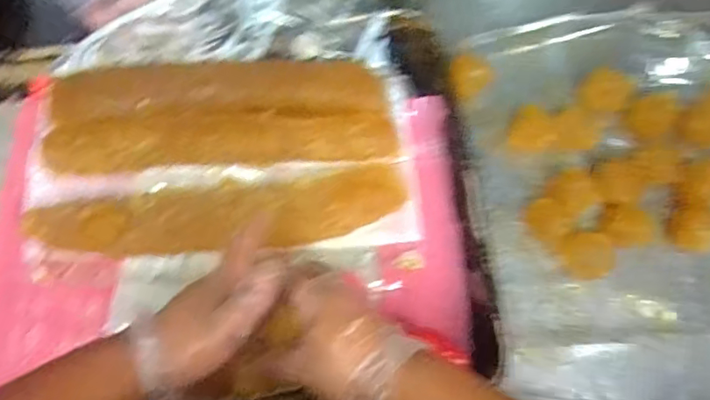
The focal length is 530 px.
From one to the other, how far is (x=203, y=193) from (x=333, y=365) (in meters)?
0.232

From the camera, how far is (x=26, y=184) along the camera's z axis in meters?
0.554

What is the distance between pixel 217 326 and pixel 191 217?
174mm

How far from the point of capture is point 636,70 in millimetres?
605

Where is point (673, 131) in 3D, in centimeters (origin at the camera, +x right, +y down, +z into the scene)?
(34.2, -7.4, 56.4)

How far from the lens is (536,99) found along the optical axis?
58.7cm

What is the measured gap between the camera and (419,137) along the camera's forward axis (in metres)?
0.560

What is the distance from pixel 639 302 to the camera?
1.731 ft

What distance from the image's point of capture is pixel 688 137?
559mm

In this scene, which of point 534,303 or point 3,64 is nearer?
point 534,303

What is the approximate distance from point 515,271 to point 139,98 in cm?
42.0

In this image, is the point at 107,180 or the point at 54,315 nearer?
the point at 54,315

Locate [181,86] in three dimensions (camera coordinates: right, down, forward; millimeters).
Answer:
(-176, -116, 536)

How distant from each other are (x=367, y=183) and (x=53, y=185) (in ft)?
1.114

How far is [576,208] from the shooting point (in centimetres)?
53.0

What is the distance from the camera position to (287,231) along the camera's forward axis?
0.508 metres

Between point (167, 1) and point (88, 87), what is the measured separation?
12.2 centimetres

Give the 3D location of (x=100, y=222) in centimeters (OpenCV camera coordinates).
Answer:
(-24.4, 2.1, 50.4)

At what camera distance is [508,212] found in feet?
1.809

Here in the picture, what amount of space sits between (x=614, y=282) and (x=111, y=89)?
549 millimetres
